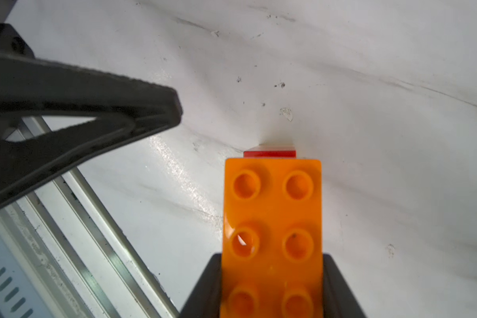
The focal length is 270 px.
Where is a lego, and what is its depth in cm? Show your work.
Position in the image: (272, 307)
Edge pixels: (221, 264), (322, 264)
Span in pixels = 322 − 221 = 101 px
True span ≈ 3.0 cm
Depth = focal length × true span / span in pixels = 270 × 3.0 / 101 = 8.0 cm
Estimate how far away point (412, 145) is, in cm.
22.6
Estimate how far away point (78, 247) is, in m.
0.241
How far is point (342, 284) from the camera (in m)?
0.078
